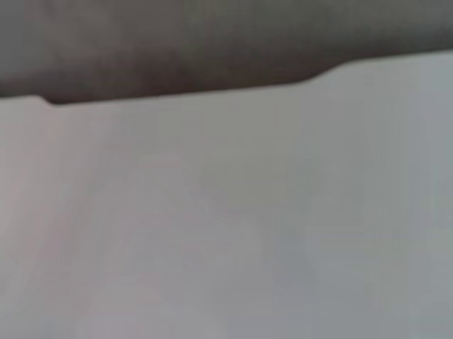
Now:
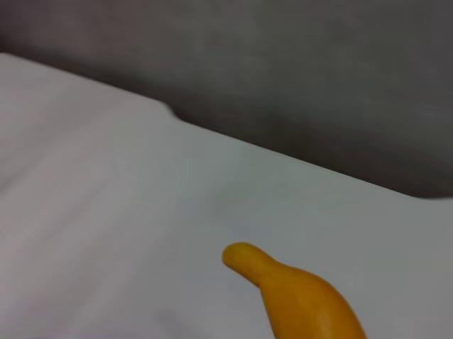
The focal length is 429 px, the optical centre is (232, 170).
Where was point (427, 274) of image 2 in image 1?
[303, 153]
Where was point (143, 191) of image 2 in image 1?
[8, 203]
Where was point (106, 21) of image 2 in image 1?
out of view
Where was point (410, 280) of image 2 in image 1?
[289, 167]
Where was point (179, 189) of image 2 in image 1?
[45, 184]
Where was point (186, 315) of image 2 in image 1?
[79, 304]
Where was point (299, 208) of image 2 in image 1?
[169, 148]
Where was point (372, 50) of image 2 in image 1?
out of view
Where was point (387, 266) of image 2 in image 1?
[264, 164]
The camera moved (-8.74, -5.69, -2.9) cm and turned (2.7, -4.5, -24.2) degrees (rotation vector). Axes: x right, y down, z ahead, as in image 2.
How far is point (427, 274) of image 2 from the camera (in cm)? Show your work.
Match in image 1: (303, 153)
Lens distortion: small
Without the rotation = (303, 153) rotated by (-2.7, 4.5, 24.2) degrees = (334, 211)
Disparity in x = 334 - 427 = -93 px
Pixels from centre = 334 - 232 = 102 px
Depth = (focal length * move right - pixels from centre * move ahead) / disparity = (429 * (-8.74) - 102 * (-2.9)) / (-93) = (-3749.46 - (-295.8)) / (-93) = -3453.66 / (-93) = 37.1 cm
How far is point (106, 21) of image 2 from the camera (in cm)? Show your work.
Match in image 1: out of view, so can't triangulate
Depth ≈ 65.2 cm
